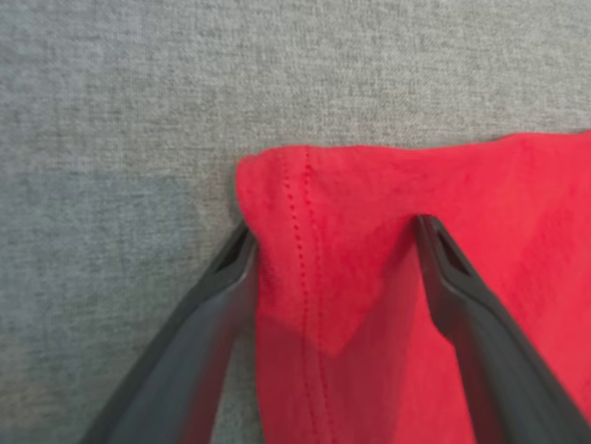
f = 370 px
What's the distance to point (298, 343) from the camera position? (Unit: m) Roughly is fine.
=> 0.10 m.
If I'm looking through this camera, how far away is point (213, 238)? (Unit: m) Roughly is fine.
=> 0.09 m.
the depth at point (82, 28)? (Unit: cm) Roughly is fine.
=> 8 cm.
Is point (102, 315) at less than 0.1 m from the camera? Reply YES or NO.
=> YES.
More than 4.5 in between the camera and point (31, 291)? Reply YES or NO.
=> NO.
